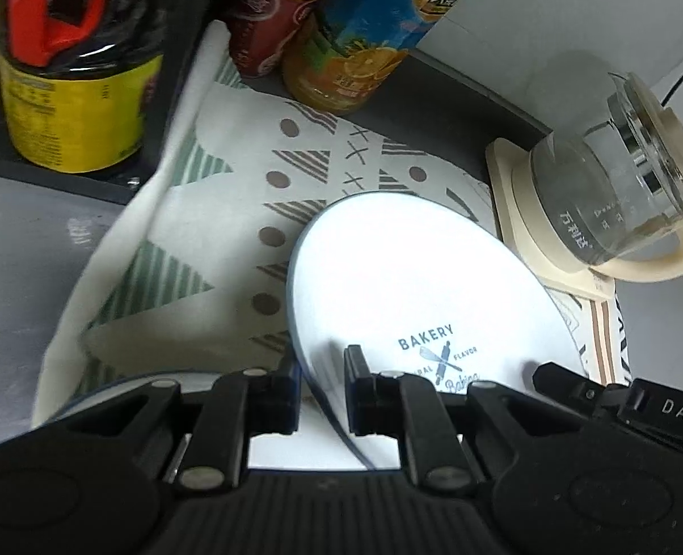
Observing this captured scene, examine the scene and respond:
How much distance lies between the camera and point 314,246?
0.18 meters

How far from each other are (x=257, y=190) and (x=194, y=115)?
2.94 inches

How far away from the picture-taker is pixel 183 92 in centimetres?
21.3

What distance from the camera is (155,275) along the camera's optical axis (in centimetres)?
23.2

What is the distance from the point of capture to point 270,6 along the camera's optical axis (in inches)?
9.91

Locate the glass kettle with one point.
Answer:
(613, 194)

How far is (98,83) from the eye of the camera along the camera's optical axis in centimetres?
15.0

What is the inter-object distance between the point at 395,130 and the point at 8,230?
12.77 inches

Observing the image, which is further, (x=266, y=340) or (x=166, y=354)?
(x=266, y=340)

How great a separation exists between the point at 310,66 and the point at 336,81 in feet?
0.08

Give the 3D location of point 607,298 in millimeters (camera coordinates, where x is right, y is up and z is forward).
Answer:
(336, -31, 459)

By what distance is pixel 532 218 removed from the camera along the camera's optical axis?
387 mm

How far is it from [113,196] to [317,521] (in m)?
0.23

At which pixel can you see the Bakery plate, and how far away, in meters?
(420, 285), 0.208 meters

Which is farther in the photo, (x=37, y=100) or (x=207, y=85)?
(x=207, y=85)

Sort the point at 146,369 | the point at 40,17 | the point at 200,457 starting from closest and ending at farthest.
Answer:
the point at 200,457 → the point at 40,17 → the point at 146,369

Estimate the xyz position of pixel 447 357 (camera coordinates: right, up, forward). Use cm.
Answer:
(5.2, -3.9, 20.0)

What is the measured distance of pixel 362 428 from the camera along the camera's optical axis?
110 mm

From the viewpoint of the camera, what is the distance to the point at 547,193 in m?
0.37
